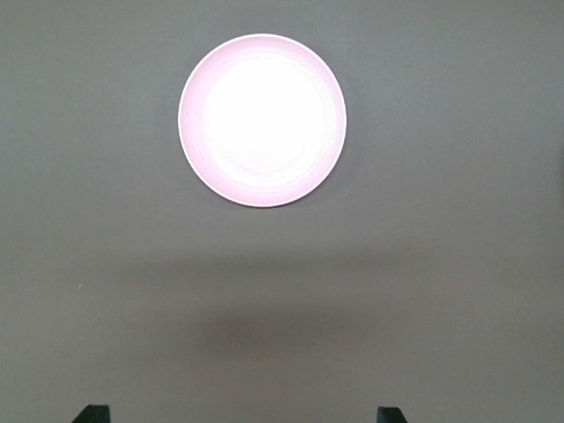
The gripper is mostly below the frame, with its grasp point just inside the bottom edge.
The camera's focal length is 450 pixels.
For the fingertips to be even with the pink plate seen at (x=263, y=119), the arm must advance 397 mm.
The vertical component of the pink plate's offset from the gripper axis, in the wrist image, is 182 mm up.
